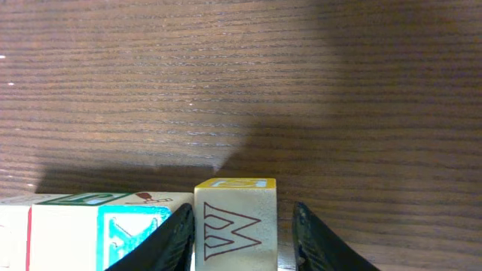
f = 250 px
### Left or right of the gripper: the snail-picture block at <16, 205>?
Left

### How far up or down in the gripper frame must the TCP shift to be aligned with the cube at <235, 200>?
Up by 1.5 cm

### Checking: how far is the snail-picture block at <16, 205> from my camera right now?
9.7 cm

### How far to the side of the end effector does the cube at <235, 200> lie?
Left by 0.1 cm

